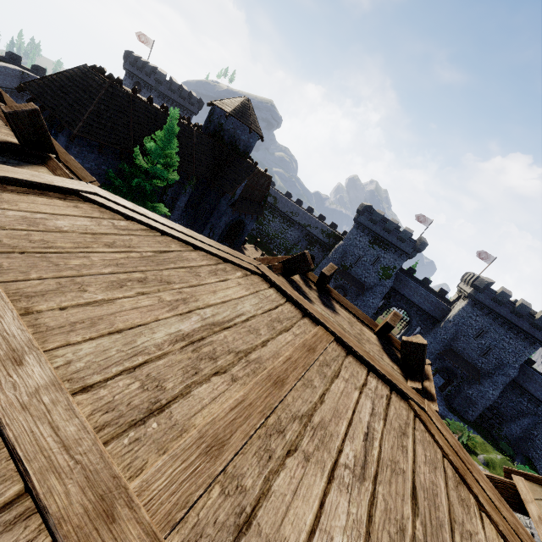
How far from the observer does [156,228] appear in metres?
3.22

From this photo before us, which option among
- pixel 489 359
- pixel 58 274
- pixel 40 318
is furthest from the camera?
pixel 489 359

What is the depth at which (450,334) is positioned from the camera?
1566 inches

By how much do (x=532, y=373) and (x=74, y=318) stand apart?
53573mm

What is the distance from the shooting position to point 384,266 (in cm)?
4362

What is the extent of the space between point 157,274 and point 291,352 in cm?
146

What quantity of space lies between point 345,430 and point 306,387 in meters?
0.44

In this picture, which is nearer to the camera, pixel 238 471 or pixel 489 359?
pixel 238 471

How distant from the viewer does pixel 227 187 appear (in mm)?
25375

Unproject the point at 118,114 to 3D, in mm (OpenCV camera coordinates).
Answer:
(-9757, -9973, 17297)

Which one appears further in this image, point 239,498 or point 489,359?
point 489,359

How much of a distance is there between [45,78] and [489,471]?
4767 cm

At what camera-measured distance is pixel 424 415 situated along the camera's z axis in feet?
9.66

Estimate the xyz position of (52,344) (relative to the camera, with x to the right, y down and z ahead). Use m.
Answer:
(-1.17, 0.39, 1.45)

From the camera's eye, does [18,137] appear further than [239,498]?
Yes

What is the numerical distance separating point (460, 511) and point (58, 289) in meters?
3.34

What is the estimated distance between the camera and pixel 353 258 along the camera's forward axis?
45750 mm

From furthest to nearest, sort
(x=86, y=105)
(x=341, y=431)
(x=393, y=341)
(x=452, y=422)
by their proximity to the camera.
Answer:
(x=452, y=422) → (x=86, y=105) → (x=393, y=341) → (x=341, y=431)

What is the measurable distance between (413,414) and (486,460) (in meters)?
34.6

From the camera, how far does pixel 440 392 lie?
137 feet

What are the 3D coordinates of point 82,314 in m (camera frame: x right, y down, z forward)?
(-1.19, 0.27, 1.71)

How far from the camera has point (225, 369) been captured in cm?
199

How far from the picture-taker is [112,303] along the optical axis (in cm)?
192
